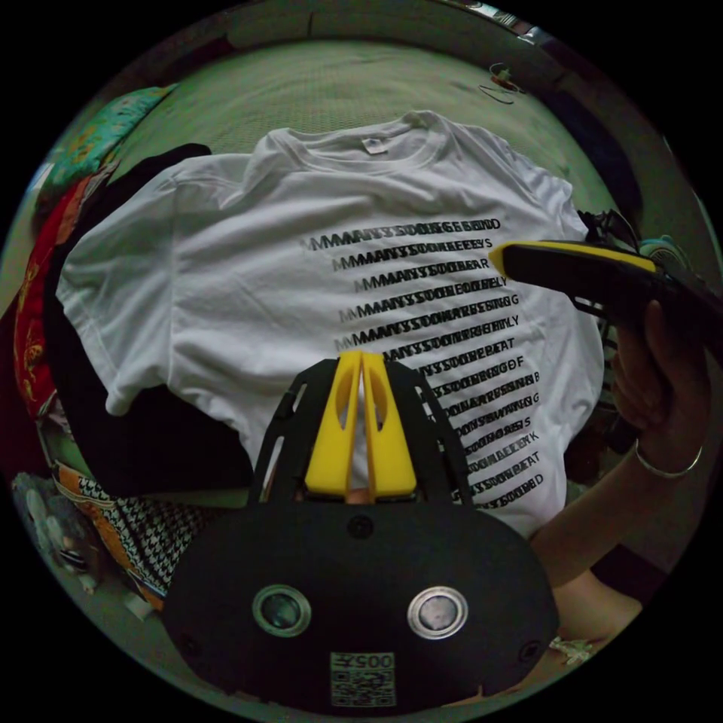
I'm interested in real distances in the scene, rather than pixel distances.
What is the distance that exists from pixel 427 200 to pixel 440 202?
0.020 m

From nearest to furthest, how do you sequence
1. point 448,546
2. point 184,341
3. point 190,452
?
1. point 448,546
2. point 184,341
3. point 190,452

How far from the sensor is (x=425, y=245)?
217 millimetres

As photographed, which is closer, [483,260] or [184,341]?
[184,341]

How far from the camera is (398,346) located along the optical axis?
0.747 feet

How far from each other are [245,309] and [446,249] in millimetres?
231

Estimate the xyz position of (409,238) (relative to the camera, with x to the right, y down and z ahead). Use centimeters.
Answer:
(5.2, -14.7, 21.4)

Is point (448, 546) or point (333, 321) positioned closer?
point (448, 546)

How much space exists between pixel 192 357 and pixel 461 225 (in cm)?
33.1

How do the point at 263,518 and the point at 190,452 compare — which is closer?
the point at 263,518

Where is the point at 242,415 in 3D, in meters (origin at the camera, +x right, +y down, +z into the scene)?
(-0.130, 0.052, 0.202)

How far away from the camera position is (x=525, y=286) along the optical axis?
0.231 m

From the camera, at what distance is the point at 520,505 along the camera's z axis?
7.51 inches

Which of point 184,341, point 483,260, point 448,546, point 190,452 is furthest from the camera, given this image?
point 483,260

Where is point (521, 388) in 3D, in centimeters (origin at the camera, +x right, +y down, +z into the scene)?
(21.1, 2.9, 23.6)

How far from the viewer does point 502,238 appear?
22.3cm

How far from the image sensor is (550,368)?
24.2cm

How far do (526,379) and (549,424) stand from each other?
3.68 inches

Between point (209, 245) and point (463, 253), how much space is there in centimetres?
27.9

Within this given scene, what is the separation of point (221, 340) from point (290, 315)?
0.071 meters

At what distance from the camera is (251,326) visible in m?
0.188

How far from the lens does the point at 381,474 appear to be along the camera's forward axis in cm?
6.5

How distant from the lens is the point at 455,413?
23.5cm
